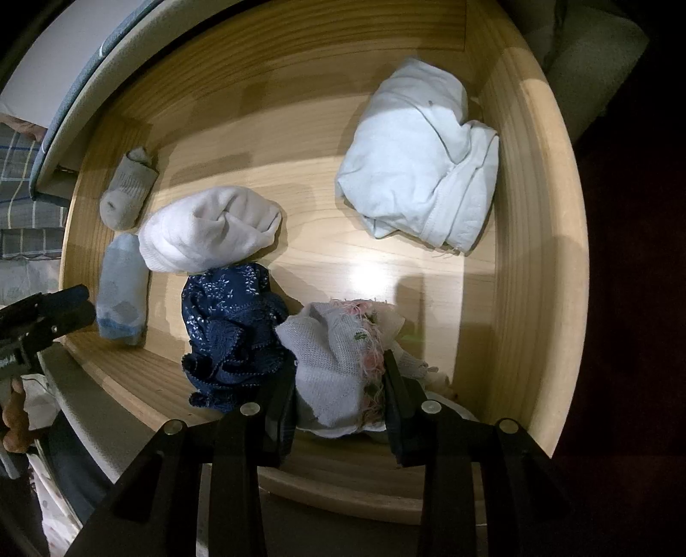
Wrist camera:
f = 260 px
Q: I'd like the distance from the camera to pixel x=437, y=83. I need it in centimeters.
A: 9.6 centimeters.
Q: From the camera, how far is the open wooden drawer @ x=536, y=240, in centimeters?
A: 7.6 centimeters.
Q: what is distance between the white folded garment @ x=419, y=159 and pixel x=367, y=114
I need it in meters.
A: 0.038 meters.
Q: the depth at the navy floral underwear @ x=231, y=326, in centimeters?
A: 11.8 centimeters.
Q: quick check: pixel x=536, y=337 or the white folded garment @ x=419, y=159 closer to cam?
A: Pixel x=536, y=337.
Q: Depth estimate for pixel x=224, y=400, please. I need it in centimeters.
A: 10.8 centimeters.
